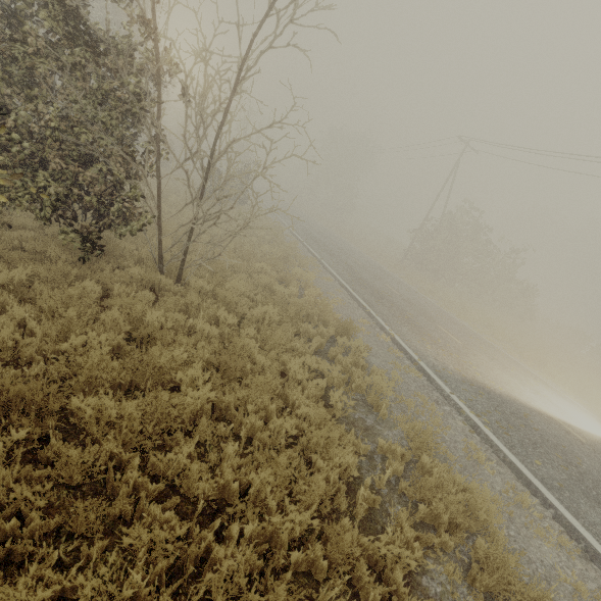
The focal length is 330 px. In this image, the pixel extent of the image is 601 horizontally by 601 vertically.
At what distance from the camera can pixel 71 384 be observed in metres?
4.51

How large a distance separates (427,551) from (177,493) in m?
3.24

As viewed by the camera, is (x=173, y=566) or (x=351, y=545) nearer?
(x=173, y=566)

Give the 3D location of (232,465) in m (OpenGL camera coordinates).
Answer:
(-0.89, -2.16, -4.27)

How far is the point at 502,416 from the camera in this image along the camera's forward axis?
326 inches

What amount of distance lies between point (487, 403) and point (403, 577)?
611 cm

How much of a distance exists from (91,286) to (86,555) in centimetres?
503

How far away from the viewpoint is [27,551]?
2.78 metres

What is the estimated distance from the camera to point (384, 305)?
46.7ft

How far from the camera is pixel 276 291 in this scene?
34.6 feet

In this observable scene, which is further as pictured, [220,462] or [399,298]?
[399,298]

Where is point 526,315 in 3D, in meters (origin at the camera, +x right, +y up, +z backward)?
(18.26, -1.23, -26.13)

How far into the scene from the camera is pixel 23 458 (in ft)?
11.9

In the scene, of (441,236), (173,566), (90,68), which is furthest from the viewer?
(441,236)

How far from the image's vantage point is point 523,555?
464 cm

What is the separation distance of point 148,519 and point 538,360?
18.4 meters

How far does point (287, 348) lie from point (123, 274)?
4.26 m

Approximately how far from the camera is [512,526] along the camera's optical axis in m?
5.17

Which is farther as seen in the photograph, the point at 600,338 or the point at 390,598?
the point at 600,338

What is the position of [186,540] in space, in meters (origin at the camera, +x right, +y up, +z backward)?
(-1.21, -2.55, -3.48)

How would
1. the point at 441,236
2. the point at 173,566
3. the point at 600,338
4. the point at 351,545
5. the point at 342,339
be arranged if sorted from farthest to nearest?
the point at 600,338 > the point at 441,236 > the point at 342,339 > the point at 351,545 > the point at 173,566

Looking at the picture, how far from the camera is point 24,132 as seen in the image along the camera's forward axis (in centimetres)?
648
